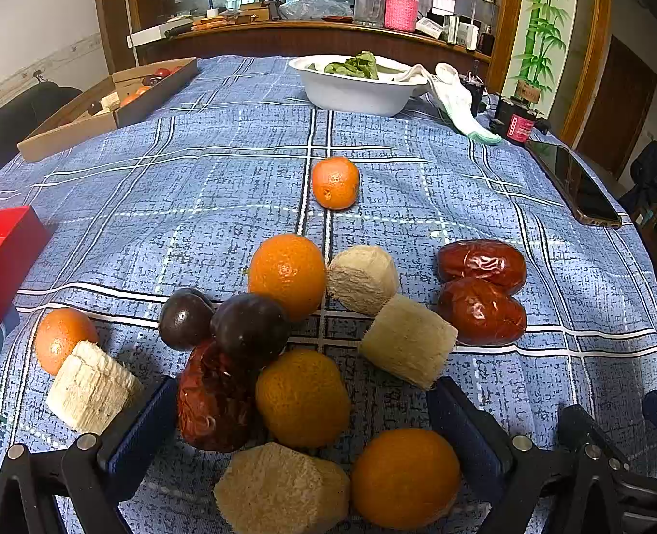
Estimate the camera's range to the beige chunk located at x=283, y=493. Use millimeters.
62 mm, roughly.
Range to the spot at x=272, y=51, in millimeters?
642 mm.
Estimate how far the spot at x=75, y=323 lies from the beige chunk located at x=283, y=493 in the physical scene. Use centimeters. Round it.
I'd say 11 cm.
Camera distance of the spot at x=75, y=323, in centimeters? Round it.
The depth is 9 cm.
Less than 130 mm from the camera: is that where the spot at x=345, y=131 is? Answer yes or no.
no
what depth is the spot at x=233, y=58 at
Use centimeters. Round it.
Roughly 48 cm.
